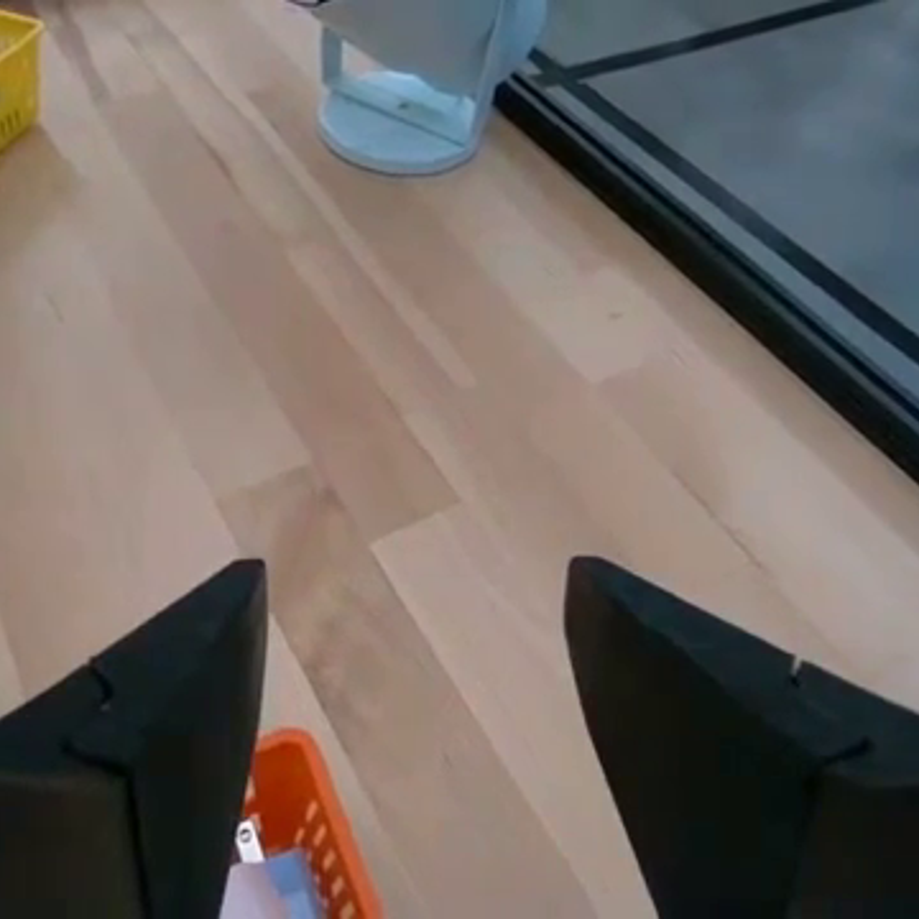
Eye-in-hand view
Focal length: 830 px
Check whether the orange tray at (x=292, y=805) sits less than 30cm away from the jaw tips. Yes or no?
=> Yes
